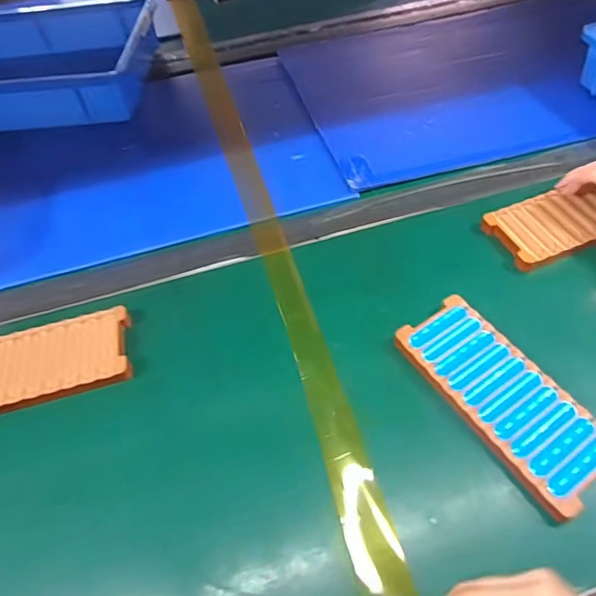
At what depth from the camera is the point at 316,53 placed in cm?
75.6

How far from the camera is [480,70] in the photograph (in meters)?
0.671

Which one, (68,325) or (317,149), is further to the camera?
(317,149)

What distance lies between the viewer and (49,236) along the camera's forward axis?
56.7 cm

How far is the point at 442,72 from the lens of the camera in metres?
0.670

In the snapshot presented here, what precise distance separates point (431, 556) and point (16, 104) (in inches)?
28.68

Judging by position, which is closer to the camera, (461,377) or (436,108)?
(461,377)

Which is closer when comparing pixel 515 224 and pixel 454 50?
pixel 515 224

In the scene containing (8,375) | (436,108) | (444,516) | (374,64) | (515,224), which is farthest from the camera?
(374,64)

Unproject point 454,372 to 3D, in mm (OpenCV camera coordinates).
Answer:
(128, 60, 397)

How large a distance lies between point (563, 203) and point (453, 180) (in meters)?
0.117

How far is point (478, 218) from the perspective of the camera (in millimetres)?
507

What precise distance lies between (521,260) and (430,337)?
13.0 centimetres

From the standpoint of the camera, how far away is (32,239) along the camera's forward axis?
22.17 inches

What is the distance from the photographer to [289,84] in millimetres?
705

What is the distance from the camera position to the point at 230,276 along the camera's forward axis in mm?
464

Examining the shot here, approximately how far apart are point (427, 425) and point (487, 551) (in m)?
0.088

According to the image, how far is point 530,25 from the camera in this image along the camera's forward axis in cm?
72.8

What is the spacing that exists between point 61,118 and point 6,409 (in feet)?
1.414

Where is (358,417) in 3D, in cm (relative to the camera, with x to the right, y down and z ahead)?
(4.7, 9.1, 37.9)

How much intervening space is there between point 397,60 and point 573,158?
0.297 meters

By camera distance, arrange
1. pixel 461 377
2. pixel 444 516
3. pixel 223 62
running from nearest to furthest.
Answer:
pixel 444 516, pixel 461 377, pixel 223 62

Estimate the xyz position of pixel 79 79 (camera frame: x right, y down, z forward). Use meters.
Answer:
(-0.294, -0.296, 0.623)
